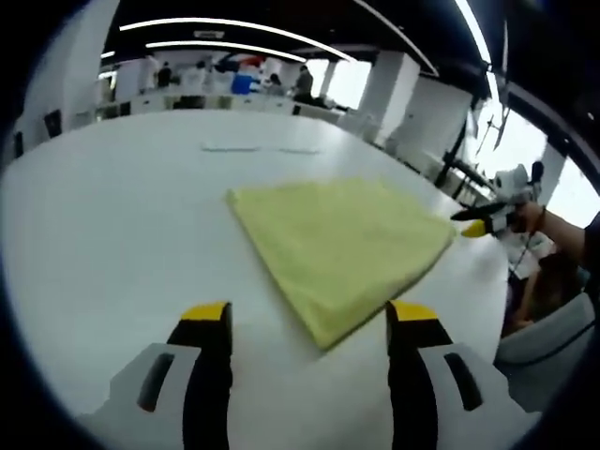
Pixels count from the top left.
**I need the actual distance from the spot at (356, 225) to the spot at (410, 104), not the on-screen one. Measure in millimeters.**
~4997 mm

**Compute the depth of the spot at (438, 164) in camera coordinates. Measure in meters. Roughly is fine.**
~1.73 m

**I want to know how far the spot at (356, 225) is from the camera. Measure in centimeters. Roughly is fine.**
~27 cm

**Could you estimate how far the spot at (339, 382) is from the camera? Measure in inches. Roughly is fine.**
~4 in

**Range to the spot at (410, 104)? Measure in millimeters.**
~3683 mm

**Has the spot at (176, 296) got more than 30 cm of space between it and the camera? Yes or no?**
no

